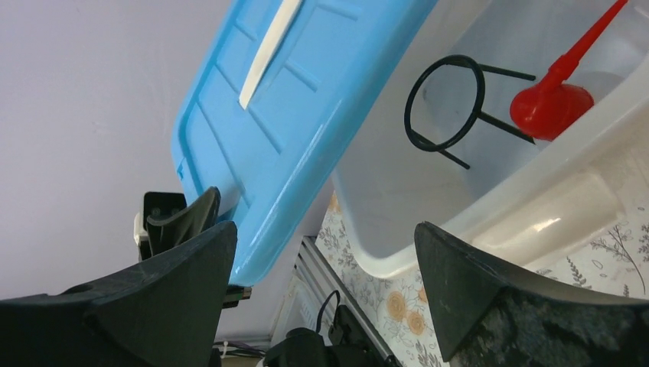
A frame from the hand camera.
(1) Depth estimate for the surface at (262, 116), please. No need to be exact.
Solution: Around 0.22 m.
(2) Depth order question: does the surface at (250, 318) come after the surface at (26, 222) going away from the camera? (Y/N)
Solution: Y.
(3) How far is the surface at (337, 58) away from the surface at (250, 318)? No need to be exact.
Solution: Around 0.71 m.
